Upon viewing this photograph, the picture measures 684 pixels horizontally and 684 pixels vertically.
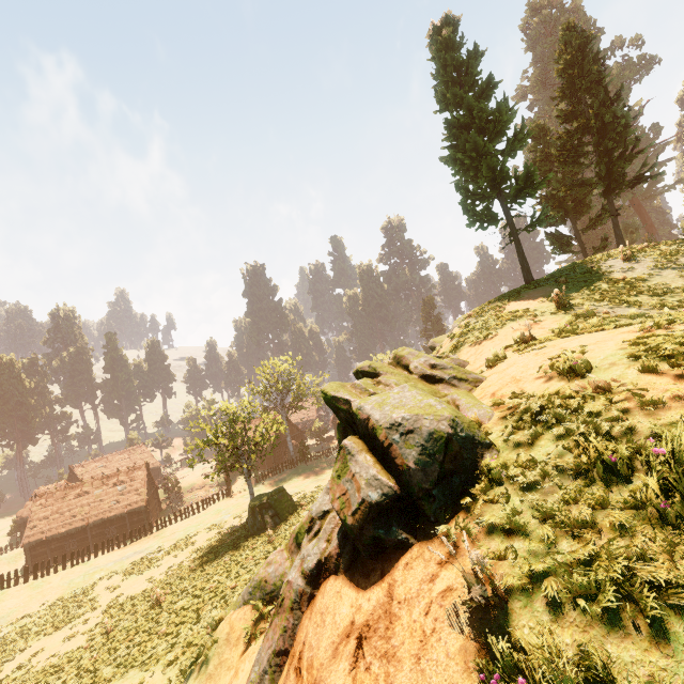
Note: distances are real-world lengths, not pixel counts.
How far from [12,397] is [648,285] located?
329 ft

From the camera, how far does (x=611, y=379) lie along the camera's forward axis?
16.9ft

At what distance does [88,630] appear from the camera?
20.6 metres

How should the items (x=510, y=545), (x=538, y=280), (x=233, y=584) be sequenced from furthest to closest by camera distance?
(x=538, y=280)
(x=233, y=584)
(x=510, y=545)

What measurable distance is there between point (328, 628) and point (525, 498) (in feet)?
11.2

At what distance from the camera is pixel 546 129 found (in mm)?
31438

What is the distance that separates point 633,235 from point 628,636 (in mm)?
57902

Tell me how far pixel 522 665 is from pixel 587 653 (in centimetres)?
52

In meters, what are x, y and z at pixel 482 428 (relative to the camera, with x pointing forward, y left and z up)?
(5.91, -2.43, -1.49)

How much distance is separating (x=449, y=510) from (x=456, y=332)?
42.7ft

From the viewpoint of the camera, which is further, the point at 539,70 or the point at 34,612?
the point at 539,70

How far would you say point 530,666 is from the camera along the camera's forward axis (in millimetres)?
2734

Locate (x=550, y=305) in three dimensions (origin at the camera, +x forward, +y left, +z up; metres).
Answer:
(13.95, -8.52, 1.50)

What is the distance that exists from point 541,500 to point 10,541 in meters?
72.3

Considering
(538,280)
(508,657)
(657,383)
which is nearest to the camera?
(508,657)

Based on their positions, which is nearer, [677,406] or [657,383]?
[677,406]

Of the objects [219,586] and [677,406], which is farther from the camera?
[219,586]

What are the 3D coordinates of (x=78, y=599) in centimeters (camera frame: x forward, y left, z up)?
(2581, 1988, -1940)

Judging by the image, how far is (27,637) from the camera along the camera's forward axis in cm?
2239

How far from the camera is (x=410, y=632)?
3.89 metres

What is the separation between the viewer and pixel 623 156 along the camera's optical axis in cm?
2078

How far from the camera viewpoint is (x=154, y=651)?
44.5 feet

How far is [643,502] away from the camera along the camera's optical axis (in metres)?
3.40
